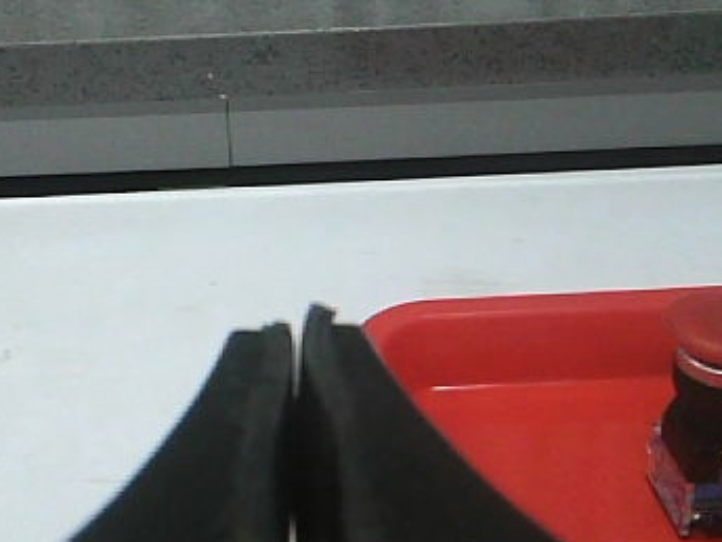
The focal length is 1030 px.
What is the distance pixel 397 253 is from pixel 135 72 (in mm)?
186

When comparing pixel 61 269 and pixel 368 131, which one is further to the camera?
pixel 368 131

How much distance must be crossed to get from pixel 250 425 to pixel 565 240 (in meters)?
0.489

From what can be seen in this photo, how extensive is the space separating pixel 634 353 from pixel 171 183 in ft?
1.000

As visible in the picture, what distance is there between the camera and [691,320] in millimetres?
352

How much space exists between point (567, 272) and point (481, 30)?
15.1cm

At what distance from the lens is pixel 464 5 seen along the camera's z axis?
619 millimetres

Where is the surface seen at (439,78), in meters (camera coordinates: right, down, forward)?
(0.046, -0.112, 0.602)

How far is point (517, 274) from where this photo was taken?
1.752ft

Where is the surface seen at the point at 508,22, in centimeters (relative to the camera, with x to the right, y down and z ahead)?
(8.5, -14.2, 58.9)

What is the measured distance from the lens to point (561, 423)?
0.427m

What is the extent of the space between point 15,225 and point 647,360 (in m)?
0.347

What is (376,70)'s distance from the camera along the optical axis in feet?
1.958

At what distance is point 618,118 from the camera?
2.050 ft

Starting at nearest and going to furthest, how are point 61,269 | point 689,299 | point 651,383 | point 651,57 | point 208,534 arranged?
point 208,534, point 689,299, point 651,383, point 61,269, point 651,57

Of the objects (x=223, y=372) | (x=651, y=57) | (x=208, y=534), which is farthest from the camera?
(x=651, y=57)

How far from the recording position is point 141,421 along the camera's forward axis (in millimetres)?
432

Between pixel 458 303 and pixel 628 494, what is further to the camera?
pixel 458 303

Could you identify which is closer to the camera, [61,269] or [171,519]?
[171,519]

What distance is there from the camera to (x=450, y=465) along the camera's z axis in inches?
3.32

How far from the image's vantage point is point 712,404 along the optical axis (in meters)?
0.353

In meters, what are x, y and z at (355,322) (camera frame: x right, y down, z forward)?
(-0.003, 0.024, 0.496)
